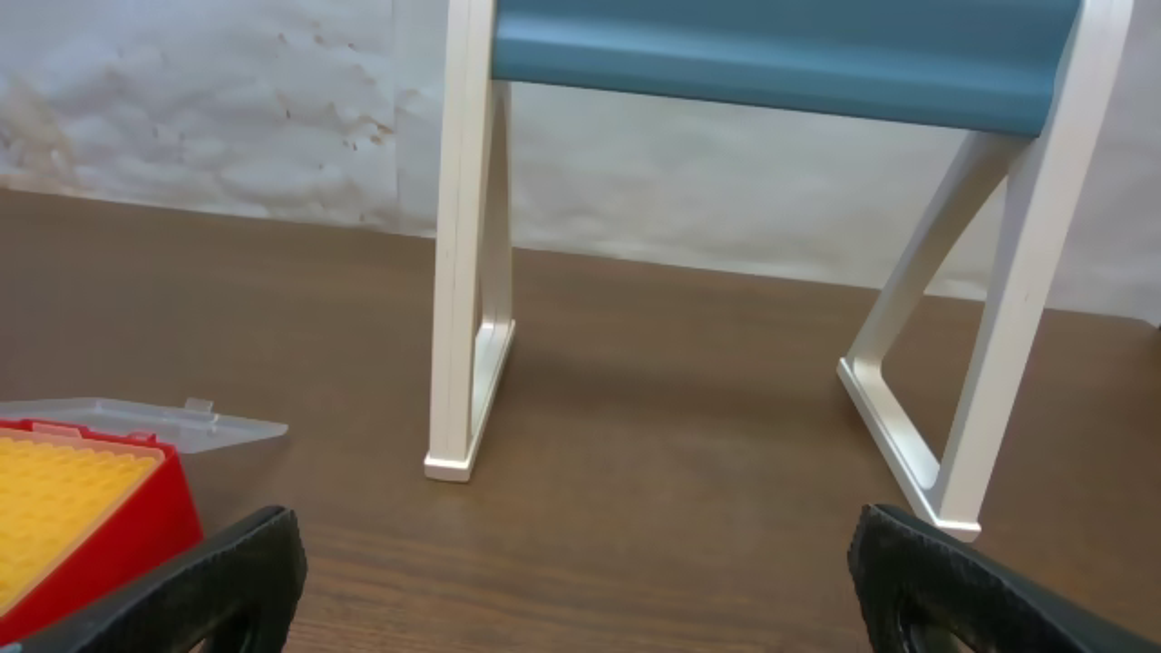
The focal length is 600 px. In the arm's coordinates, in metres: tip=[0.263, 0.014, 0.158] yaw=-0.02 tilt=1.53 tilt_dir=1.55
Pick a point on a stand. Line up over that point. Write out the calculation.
Stand: pixel (780, 57)
Spot straight below the gripper: below the image
Error right in the image ≈ 0.084 m
Error up in the image ≈ 0.234 m
Image right, in the arm's axes = (cos(yaw), sin(yaw)) = (cos(-0.02), sin(-0.02)) = (1.000, -0.020)
Image up, in the arm's axes = (-sin(yaw), cos(yaw)) = (0.020, 1.000)
Move = error right × image right + error up × image up = 0.084 × (1.000, -0.020) + 0.234 × (0.020, 1.000) = (0.089, 0.232) m
Target = tip + move = (0.263, 0.014) + (0.089, 0.232) = (0.352, 0.246) m
Length of the move = √(0.089² + 0.232²) = 0.248 m
Lined up before moving (within 0.02 m)? 0.248 ≥ 0.02, so no
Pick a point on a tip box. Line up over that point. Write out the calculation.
Tip box: pixel (73, 499)
Spot straight below the gripper: below the image
Error right in the image ≈ -0.193 m
Error up in the image ≈ 0.094 m
Image right, in the arm's axes = (cos(yaw), sin(yaw)) = (cos(-0.02), sin(-0.02)) = (1.000, -0.020)
Image up, in the arm's axes = (-sin(yaw), cos(yaw)) = (0.020, 1.000)
Move = error right × image right + error up × image up = -0.193 × (1.000, -0.020) + 0.094 × (0.020, 1.000) = (-0.191, 0.098) m
Target = tip + move = (0.263, 0.014) + (-0.191, 0.098) = (0.072, 0.112) m
Length of the move = √((-0.191)² + 0.098²) = 0.215 m
Lined up before moving (within 0.02 m)? 0.215 ≥ 0.02, so no
